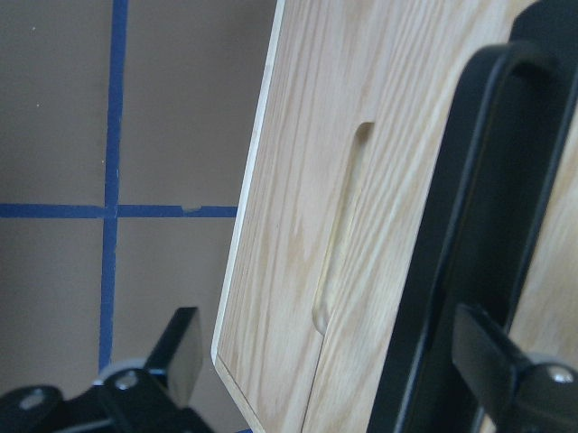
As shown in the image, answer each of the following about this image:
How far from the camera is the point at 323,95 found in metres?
0.27

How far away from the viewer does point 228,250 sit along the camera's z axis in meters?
0.38

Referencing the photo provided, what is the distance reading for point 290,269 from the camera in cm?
28.0

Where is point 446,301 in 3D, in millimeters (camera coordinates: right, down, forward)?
(49, 29, 139)

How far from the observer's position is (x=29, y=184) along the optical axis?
296mm

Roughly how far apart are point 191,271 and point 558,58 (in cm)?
30.8

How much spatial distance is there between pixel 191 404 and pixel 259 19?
0.35 m

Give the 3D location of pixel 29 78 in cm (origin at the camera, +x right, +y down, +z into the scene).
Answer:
(-17.8, -9.1, 28.1)

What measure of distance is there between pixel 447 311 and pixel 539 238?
4.2 cm

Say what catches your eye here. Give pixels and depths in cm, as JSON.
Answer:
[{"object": "handle", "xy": [470, 226], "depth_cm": 13.8}]

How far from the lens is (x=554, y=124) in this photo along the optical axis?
14.0cm

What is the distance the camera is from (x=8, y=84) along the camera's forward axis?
0.28 meters

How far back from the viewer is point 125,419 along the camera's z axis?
86 millimetres

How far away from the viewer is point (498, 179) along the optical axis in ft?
0.46

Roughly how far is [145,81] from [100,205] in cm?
9.9

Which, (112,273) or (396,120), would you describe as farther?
(112,273)

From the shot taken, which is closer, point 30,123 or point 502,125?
point 502,125

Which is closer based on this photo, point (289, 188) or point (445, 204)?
point (445, 204)
